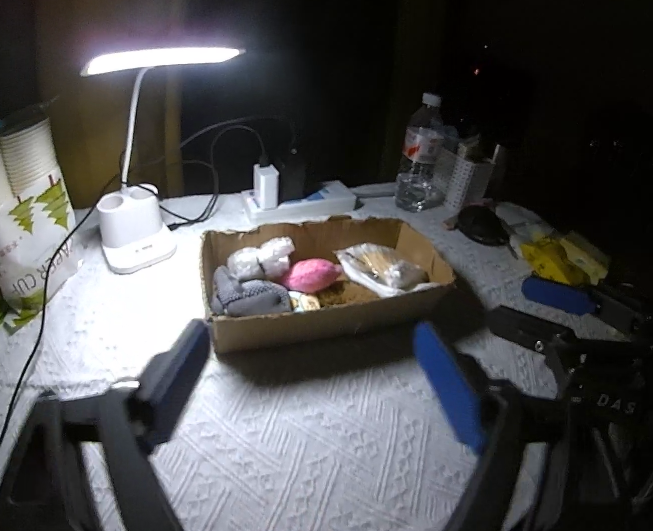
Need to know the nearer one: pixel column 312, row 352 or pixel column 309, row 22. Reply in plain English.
Going with pixel column 312, row 352.

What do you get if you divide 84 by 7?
Twelve.

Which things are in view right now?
I can see a lamp, a cardboard box of small items, a plastic bottle, a power strip with cables, a stack of cups in printed packaging, and some gripper parts.

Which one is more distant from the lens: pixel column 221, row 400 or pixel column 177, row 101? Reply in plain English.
The more distant is pixel column 177, row 101.

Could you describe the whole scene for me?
A table covered with a textured white cloth stands in a dark room, lit from the left. An open container of soft and wrapped items sits in the middle, with cables and assorted clutter behind it and to the sides. Black gripper parts, some with blue pads, reach in from the lower part of the view.

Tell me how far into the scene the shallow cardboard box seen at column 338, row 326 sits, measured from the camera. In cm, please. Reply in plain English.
29.4cm.

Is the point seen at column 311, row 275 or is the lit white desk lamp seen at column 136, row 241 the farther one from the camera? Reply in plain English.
The lit white desk lamp is the farther one.

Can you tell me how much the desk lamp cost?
No, I can't tell the lamp's price just by looking at it.

